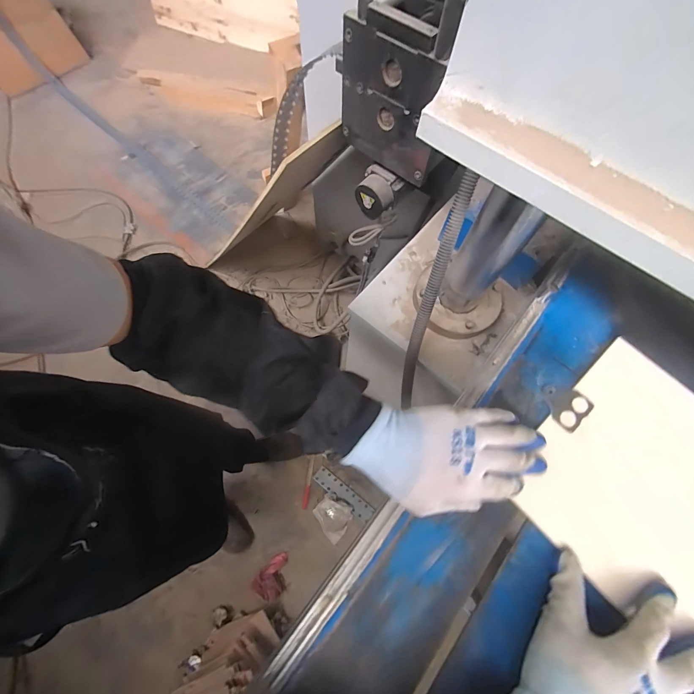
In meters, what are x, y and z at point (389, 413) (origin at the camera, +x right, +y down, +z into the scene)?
(0.042, 0.064, 0.320)

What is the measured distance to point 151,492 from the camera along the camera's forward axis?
29.99 inches

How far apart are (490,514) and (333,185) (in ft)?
4.181

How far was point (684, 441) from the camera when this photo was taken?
0.380 m

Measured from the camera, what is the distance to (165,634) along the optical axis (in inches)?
43.52

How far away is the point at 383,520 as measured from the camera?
1.115 feet

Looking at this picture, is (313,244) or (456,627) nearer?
(456,627)

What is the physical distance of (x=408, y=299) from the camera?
22.33 inches

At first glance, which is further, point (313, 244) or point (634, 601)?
point (313, 244)

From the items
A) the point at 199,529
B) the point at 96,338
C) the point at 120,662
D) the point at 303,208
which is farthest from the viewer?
the point at 303,208

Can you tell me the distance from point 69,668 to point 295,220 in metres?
1.941

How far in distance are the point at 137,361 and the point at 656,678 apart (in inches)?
19.75

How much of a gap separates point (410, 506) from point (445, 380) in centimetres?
24.0

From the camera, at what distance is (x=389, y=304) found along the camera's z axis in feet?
1.841

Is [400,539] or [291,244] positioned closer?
[400,539]

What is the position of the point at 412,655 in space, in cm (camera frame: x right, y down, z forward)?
(5.9, 28.0, 29.9)

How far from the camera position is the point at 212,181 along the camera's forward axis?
73.56 inches

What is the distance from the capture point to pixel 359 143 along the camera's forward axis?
59.9cm

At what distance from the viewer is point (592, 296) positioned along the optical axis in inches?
17.47

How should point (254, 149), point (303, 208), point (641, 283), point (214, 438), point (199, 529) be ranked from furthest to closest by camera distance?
point (254, 149), point (303, 208), point (214, 438), point (199, 529), point (641, 283)

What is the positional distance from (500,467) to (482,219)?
271 mm

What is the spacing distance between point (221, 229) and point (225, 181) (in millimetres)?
354

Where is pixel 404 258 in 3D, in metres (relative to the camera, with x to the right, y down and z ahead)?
(0.104, -0.159, 0.597)
